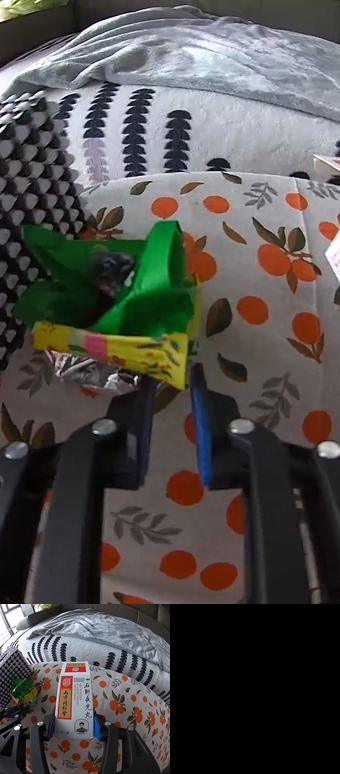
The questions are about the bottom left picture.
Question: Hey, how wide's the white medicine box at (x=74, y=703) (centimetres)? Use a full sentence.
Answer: To fit around the white medicine box at (x=74, y=703), the fingers should spread 4.7 cm.

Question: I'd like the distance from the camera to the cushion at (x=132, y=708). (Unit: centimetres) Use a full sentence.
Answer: In this image, the depth of the cushion at (x=132, y=708) is roughly 16.4 cm.

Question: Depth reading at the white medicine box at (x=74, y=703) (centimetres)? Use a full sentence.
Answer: Along the camera's viewing axis, the white medicine box at (x=74, y=703) is 10.0 cm out.

